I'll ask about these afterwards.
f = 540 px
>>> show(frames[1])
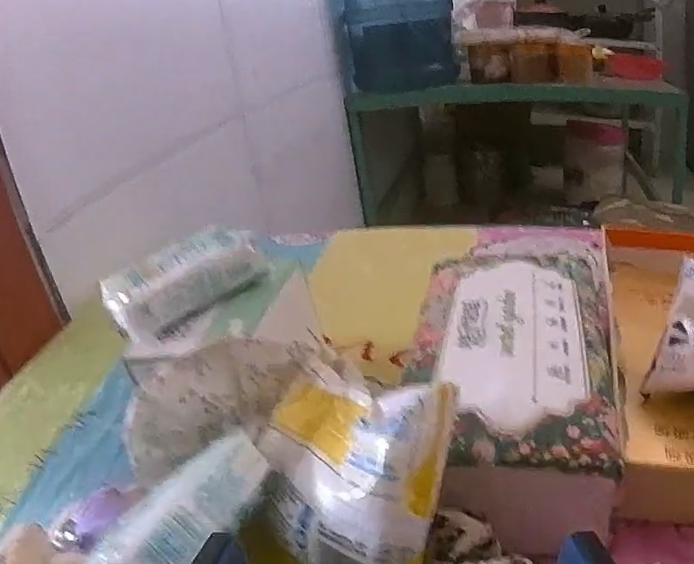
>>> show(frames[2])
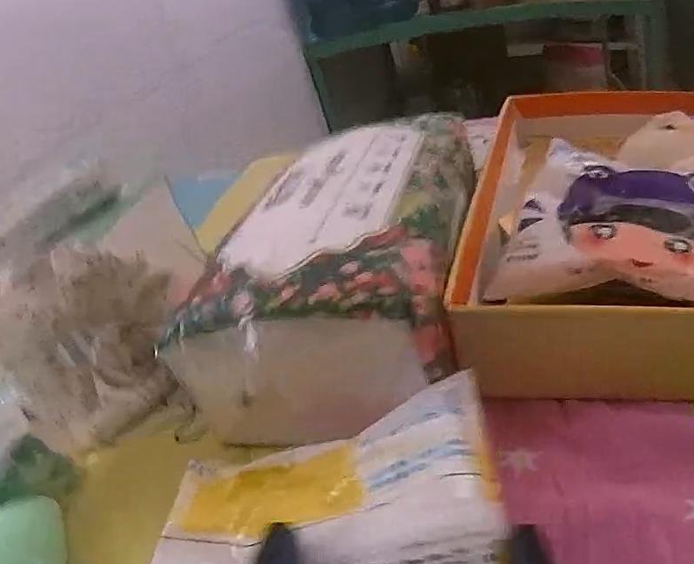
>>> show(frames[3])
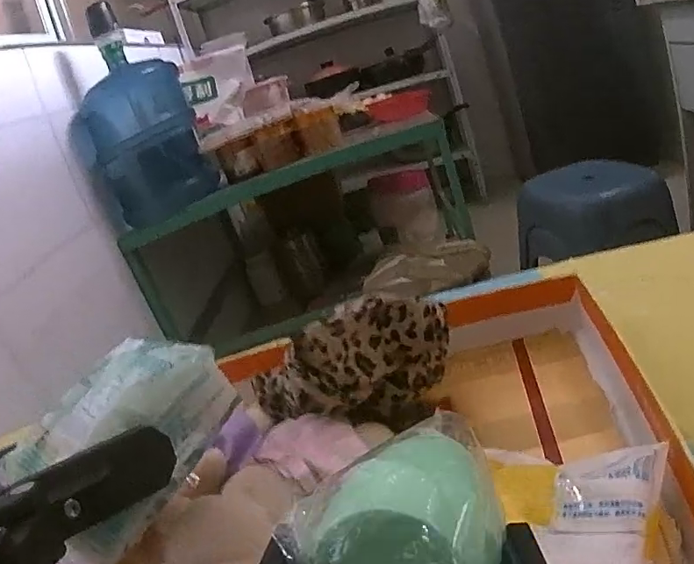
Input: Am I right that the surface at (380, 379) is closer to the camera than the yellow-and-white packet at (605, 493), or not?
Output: No
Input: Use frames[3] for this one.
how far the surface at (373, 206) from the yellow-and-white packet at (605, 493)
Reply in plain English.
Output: Around 1.771 m, point to point.
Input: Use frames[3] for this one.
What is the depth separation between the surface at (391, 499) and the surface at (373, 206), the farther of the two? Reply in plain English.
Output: The surface at (373, 206) sits 1.776 m further back.
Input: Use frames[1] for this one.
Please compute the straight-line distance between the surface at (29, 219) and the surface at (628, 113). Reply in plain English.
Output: Roughly 2.161 m.
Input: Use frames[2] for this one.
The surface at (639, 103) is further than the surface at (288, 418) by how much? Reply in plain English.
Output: I'd say 0.127 m.
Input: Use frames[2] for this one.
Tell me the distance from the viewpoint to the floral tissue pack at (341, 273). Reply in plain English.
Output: It's roughly 0.141 m from the lens.
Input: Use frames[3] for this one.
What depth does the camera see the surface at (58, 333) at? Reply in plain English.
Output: I'd say 0.950 m.
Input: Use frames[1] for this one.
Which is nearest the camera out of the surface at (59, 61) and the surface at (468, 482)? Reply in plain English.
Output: Should be the surface at (468, 482).
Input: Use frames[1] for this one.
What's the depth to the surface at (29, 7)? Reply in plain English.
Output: 0.421 m, roughly.
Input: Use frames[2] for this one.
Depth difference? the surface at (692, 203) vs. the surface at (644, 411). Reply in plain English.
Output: 0.023 m more distance.
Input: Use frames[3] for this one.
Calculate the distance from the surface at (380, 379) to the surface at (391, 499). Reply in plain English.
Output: Around 0.121 m.
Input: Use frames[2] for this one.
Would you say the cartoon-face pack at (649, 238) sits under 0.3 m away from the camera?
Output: Yes
